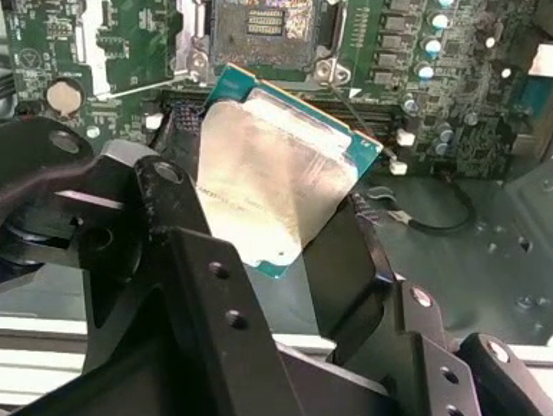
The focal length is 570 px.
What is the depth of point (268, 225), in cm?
15.0
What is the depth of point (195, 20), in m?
0.302
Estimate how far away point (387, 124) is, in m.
0.338
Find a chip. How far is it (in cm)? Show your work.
Pixel: (265, 177)
Edge pixels: (200, 141), (332, 213)
Size in pixels = √((332 - 200)² + (213 - 141)²) = 150 px
Physical size ≈ 3.8 cm
Distance = focal length · physical size / size in pixels = 570 · 3.8 / 150 = 14.4 cm
